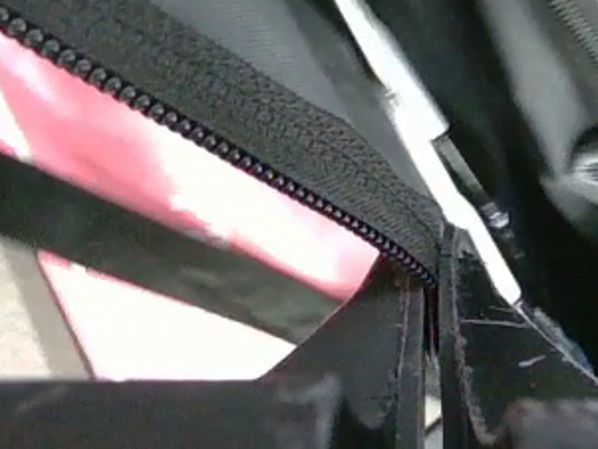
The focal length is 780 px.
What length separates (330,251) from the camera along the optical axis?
278 mm

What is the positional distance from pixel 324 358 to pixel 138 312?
0.568 feet

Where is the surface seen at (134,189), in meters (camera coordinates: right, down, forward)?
(-0.048, -0.011, 0.242)

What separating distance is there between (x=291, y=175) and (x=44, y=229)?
0.15 m

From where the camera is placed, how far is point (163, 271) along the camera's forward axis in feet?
0.83

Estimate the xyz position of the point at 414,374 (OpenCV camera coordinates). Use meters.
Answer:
(0.012, 0.016, 0.084)

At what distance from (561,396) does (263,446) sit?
0.01 m

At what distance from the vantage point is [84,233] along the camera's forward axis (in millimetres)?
239

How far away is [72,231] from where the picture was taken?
0.777 ft

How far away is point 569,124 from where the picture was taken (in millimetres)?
169

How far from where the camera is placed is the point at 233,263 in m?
0.27

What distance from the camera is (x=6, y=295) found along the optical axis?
237 mm

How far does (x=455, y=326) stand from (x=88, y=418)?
6.6cm

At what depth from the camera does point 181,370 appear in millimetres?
270

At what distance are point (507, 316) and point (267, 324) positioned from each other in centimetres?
18.4

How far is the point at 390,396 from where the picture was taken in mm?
76

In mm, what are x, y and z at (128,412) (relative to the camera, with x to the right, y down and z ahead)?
(-7, 8, 36)
